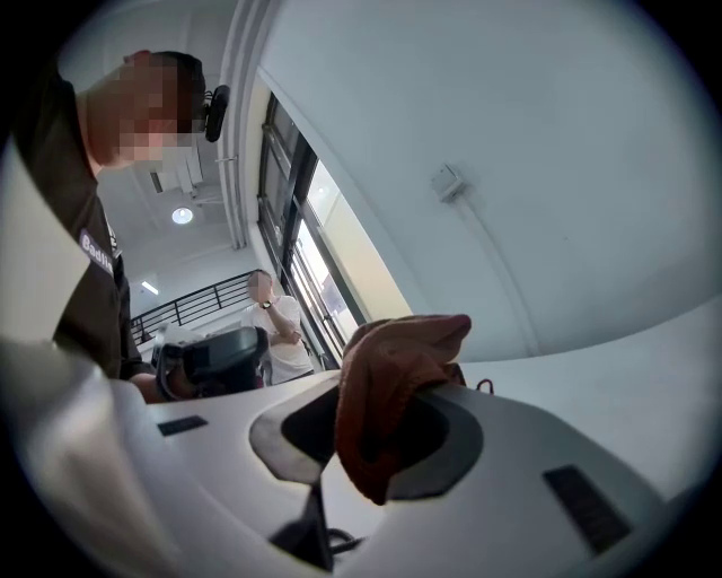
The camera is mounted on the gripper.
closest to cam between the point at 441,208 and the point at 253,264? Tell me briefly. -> The point at 441,208, it seems.
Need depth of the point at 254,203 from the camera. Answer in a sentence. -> It's roughly 3.34 m from the lens.
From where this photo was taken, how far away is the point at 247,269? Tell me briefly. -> Around 4.11 m.
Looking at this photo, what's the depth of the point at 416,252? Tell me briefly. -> Close to 0.57 m.
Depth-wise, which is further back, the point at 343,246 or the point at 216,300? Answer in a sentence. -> That's the point at 216,300.
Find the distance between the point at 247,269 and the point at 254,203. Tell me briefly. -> Roughly 1.77 m.
